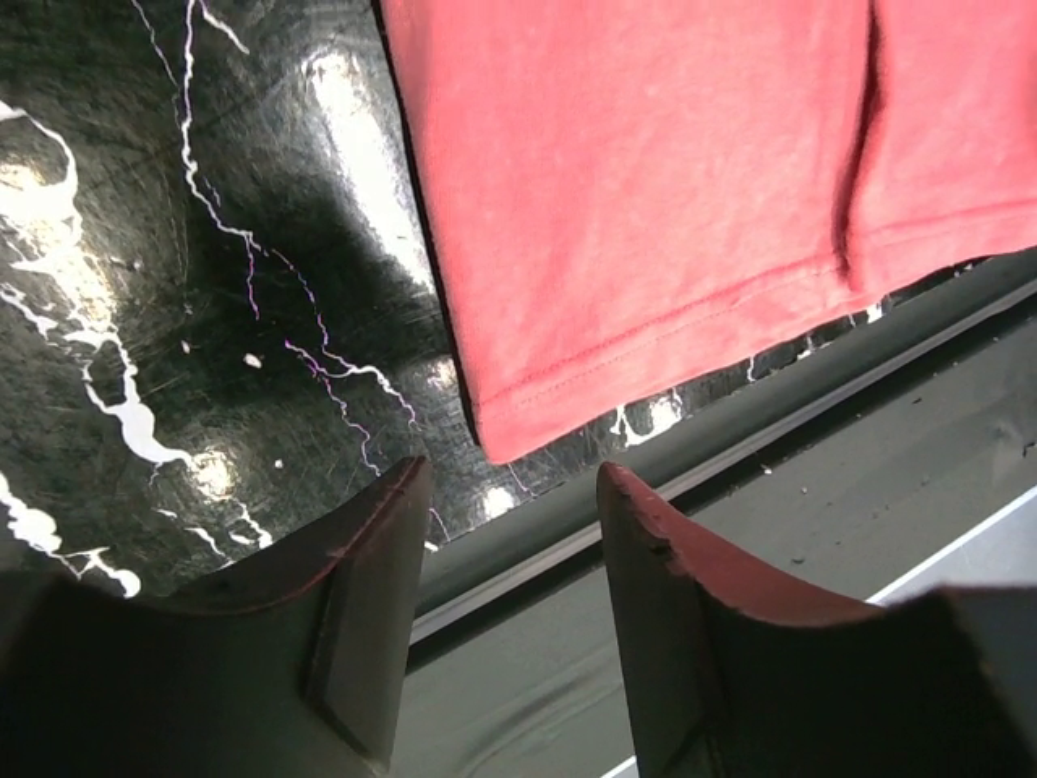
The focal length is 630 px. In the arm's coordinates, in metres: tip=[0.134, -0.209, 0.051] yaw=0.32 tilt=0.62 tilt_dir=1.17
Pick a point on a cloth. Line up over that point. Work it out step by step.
Cloth: pixel (671, 185)
Spot straight below the gripper: (452, 407)
Offset right in the picture ≈ 0.067 m
Offset up in the picture ≈ 0.061 m
Picture right, in the arm's axes = (cos(yaw), sin(yaw)) = (cos(0.32), sin(0.32)) = (0.949, 0.315)
Picture up, in the arm's axes = (-sin(yaw), cos(yaw)) = (-0.315, 0.949)
Move = offset right × picture right + offset up × picture up = 0.067 × (0.949, 0.315) + 0.061 × (-0.315, 0.949) = (0.044, 0.079) m
Target = tip + move = (0.134, -0.209) + (0.044, 0.079) = (0.178, -0.130) m
Distance to move = √(0.044² + 0.079²) = 0.090 m
Lined up to begin with (within 0.02 m)? 0.090 ≥ 0.02, so no
